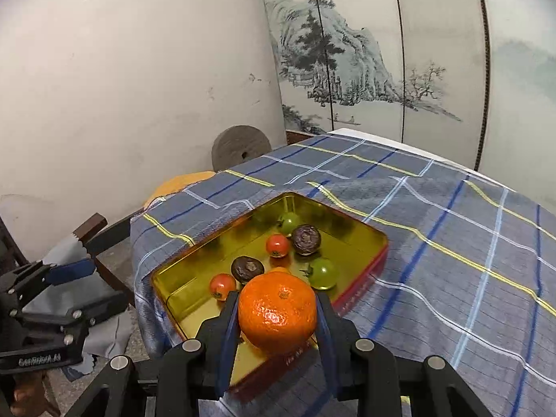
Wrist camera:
### With the gripper opened to 0.65in, will the mandarin fit between the fingers? Yes or no?
No.

### At what distance from the camera does the mandarin appear in inches?
3.9in.

